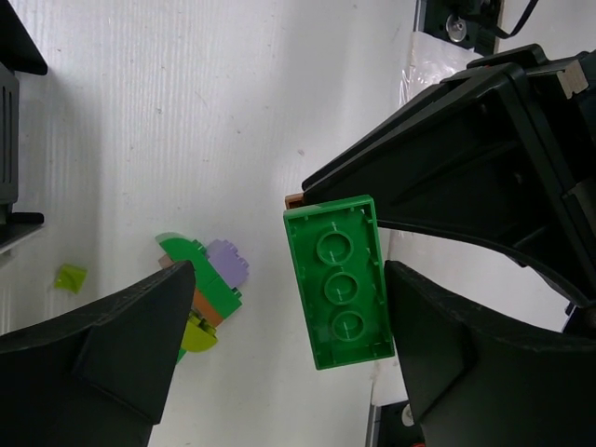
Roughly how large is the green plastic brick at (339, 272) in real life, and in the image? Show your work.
True size ≈ 6.2 cm
Opposite edges: (327, 202), (356, 362)
Size in the image = √((356 - 327)² + (362 - 202)²) = 163 px
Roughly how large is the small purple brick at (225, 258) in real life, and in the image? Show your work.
True size ≈ 4.1 cm
Opposite edges: (212, 241), (243, 281)
Size in the image = √((243 - 212)² + (281 - 241)²) = 51 px
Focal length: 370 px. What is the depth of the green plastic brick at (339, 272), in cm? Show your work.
Depth = focal length × true size / size in the image = 370 × 6.2 / 163 = 14.1 cm
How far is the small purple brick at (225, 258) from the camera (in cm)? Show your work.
Depth = focal length × true size / size in the image = 370 × 4.1 / 51 = 29.7 cm
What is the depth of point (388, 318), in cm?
13.7
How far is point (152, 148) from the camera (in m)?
0.278
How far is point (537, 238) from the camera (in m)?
0.142
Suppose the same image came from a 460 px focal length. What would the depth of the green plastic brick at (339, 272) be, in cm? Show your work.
Depth = focal length × true size / size in the image = 460 × 6.2 / 163 = 17.5 cm
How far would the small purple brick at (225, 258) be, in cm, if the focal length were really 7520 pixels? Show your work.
Depth = focal length × true size / size in the image = 7520 × 4.1 / 51 = 604.5 cm
